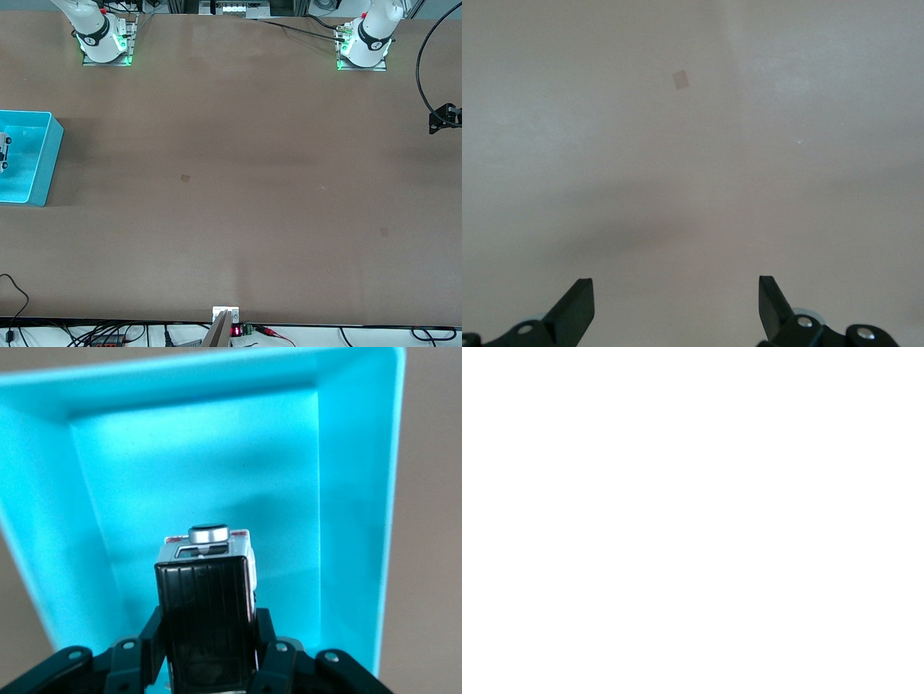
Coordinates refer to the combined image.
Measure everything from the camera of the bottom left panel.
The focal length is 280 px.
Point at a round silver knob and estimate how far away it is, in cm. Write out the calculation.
Pixel: (208, 532)
Edge pixels: (189, 536), (228, 533)
Apparent span = √((228 − 189)² + (536 − 533)²) = 39 px
True span ≈ 2.0 cm
Depth = focal length × true span ÷ apparent span = 280 × 2.0 ÷ 39 = 14.4 cm
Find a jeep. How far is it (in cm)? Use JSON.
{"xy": [206, 618], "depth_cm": 12.8}
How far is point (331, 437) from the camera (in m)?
0.241
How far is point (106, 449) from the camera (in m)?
0.244
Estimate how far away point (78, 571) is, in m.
0.221
